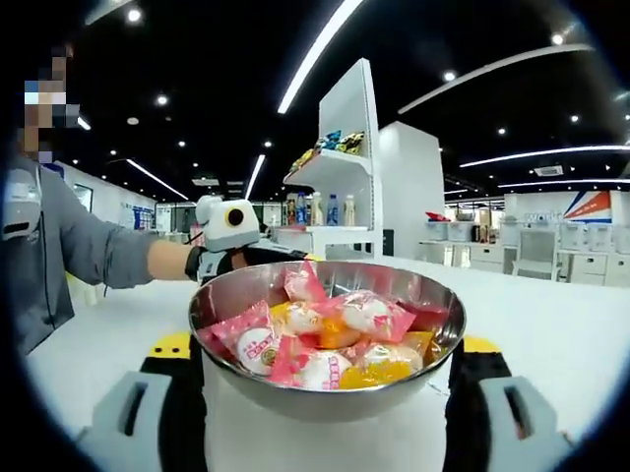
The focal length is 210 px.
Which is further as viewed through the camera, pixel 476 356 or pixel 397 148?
pixel 397 148

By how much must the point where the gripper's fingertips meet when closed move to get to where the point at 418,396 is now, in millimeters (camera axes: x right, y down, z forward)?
(80, 99, 12)

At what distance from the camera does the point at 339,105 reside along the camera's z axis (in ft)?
4.34

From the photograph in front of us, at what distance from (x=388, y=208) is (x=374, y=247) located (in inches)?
72.47

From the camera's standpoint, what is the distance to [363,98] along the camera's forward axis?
1048 mm

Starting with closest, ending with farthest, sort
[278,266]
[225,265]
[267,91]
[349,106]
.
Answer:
[278,266] → [225,265] → [349,106] → [267,91]

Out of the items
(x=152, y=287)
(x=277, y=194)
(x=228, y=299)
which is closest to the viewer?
(x=228, y=299)

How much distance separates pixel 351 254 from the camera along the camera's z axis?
1217 mm

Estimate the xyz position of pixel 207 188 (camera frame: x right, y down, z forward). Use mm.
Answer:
(-3814, -1597, 5894)

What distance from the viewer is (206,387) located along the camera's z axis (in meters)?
0.14

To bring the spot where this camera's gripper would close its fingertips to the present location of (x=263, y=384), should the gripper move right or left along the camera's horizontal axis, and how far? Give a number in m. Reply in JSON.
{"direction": "left", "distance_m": 0.033}

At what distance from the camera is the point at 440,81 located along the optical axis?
1.82m

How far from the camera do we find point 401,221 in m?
2.56

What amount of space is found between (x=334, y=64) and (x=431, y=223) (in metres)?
2.36

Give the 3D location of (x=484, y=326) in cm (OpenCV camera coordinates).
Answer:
(26.4, 14.8, 24.0)

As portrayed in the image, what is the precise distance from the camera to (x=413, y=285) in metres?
0.19

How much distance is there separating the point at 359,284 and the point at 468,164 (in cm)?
560.9

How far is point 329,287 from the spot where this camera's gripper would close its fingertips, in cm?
10.2

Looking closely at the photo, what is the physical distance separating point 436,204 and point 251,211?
3.27 meters

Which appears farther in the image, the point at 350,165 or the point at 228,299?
the point at 350,165

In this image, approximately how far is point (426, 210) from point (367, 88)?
2.23 m

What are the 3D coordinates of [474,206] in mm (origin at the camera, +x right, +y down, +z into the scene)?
(4741, -945, 5213)

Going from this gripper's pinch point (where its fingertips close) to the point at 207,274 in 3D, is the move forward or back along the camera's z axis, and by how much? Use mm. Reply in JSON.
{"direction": "forward", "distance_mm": 80}

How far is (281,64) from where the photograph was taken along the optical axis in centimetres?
182.6

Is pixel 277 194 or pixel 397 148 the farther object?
pixel 277 194

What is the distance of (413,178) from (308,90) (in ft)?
6.52

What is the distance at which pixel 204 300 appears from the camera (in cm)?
13.7
